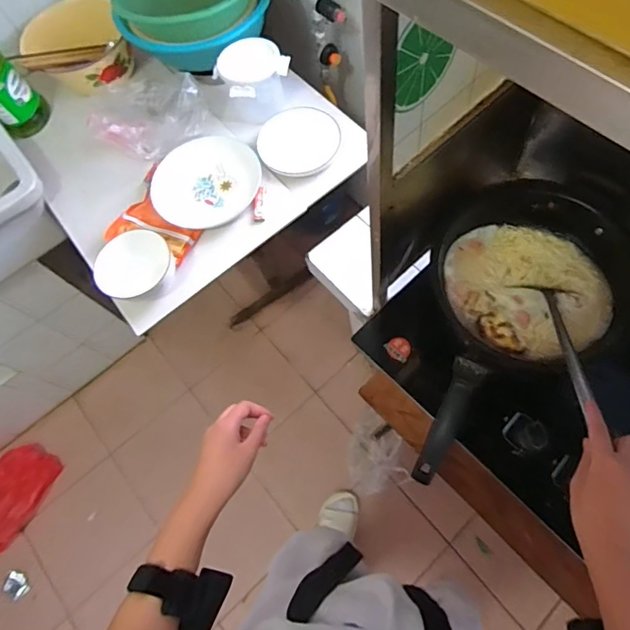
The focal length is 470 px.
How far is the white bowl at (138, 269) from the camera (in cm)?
87.5
